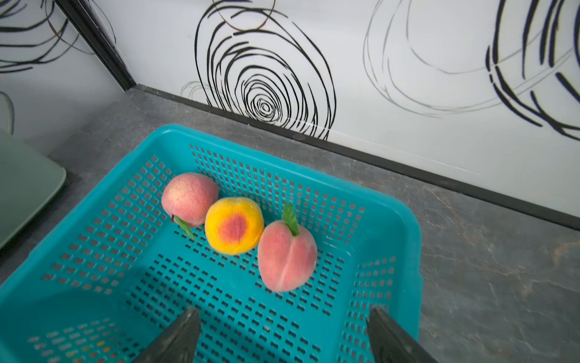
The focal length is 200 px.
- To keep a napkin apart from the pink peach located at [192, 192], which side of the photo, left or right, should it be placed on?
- Right.
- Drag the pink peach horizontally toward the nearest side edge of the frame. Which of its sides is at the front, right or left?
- Left.
